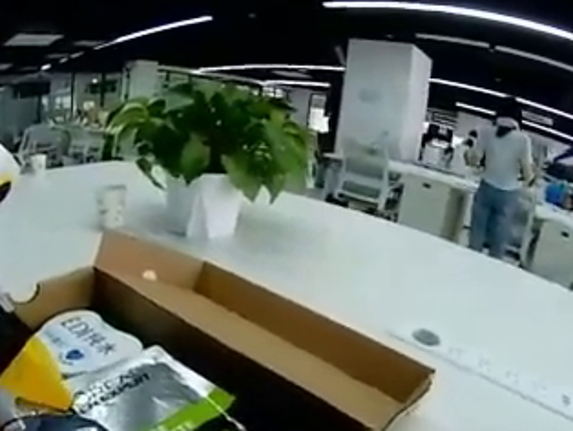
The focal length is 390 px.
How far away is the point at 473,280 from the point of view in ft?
2.329

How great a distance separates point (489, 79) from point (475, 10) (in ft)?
8.635

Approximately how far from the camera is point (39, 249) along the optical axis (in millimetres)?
584

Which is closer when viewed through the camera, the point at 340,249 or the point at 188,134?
the point at 188,134

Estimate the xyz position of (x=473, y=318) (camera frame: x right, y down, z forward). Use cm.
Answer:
(29.6, 14.6, 53.8)

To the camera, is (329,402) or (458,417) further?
(458,417)

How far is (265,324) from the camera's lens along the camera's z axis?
399mm

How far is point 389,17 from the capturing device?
4.576 meters

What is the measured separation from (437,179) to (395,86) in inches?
107.19

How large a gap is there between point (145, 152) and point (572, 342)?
32.56 inches

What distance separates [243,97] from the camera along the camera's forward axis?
2.154ft

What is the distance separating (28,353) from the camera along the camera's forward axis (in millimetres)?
162

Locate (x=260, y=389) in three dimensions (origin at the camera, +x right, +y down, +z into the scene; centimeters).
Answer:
(-1.5, 10.7, 22.0)

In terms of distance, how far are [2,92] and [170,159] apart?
6560 mm

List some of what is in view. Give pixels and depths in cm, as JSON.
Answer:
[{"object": "open brown shoe box", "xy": [289, 327], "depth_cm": 38.5}, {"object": "potted plant", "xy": [212, 141], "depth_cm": 63.7}, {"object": "flat socket strip", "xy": [489, 373], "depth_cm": 39.3}]

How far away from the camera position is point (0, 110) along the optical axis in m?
4.919

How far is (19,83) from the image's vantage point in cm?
515.4

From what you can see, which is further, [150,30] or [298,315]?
[150,30]
